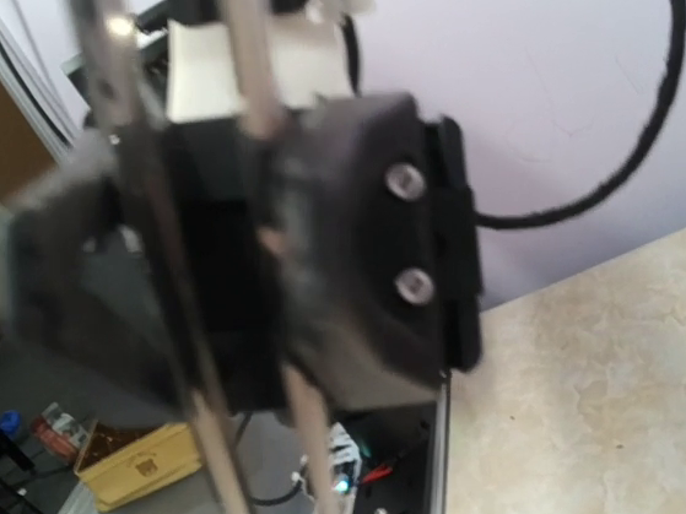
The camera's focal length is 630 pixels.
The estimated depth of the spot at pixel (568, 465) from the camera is 44 centimeters.
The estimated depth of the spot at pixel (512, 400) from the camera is 54 centimeters.
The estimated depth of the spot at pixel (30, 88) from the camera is 66 centimeters.
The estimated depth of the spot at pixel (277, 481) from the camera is 63 centimeters.
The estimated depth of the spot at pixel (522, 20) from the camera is 58 centimeters.
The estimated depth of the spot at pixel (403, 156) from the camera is 12 centimeters.
